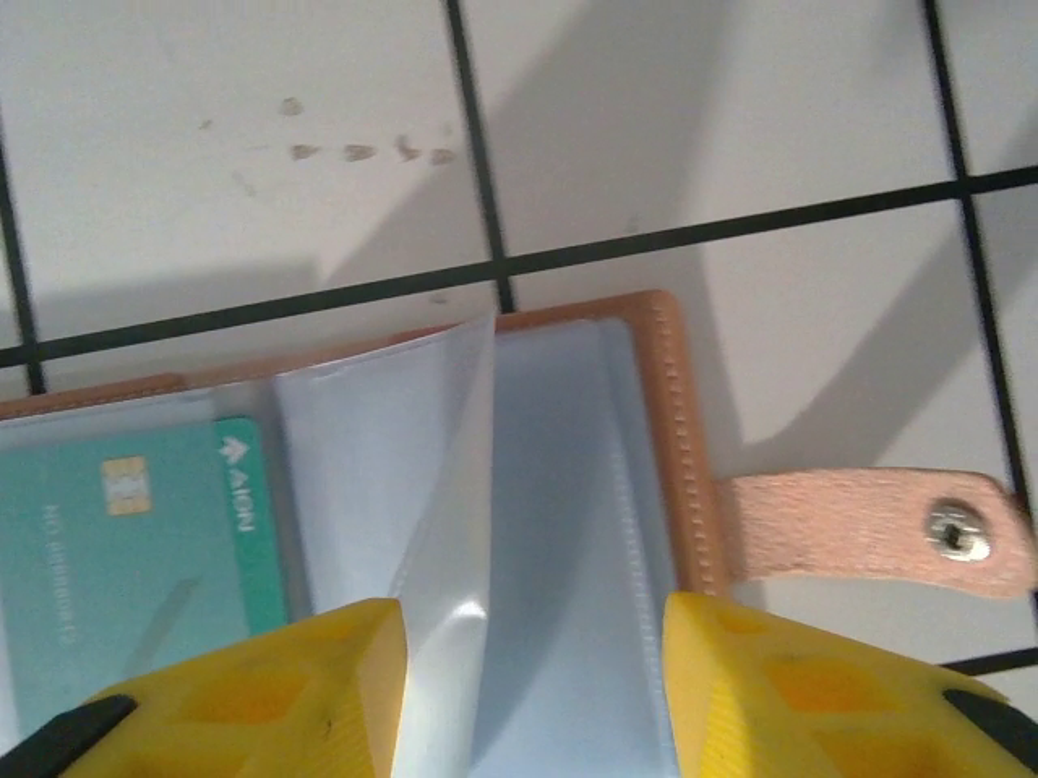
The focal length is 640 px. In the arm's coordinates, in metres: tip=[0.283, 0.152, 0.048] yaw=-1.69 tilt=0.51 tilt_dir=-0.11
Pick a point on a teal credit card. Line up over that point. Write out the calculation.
Teal credit card: pixel (132, 537)
Where the gripper would land: (532, 572)
Error right in the image ~ -0.080 m
Error up in the image ~ 0.010 m
Image right, in the arm's axes = (cos(yaw), sin(yaw)) = (cos(-1.69), sin(-1.69)) = (-0.119, -0.993)
Image up, in the arm's axes = (-sin(yaw), cos(yaw)) = (0.993, -0.119)
Move = error right * image right + error up * image up = -0.080 * (-0.119, -0.993) + 0.010 * (0.993, -0.119) = (0.019, 0.078) m
Goal = tip + move = (0.283, 0.152) + (0.019, 0.078) = (0.302, 0.230) m
Distance to move = sqrt(0.019**2 + 0.078**2) = 0.080 m
Lined up already (within 0.02 m)? 0.080 >= 0.02, so no
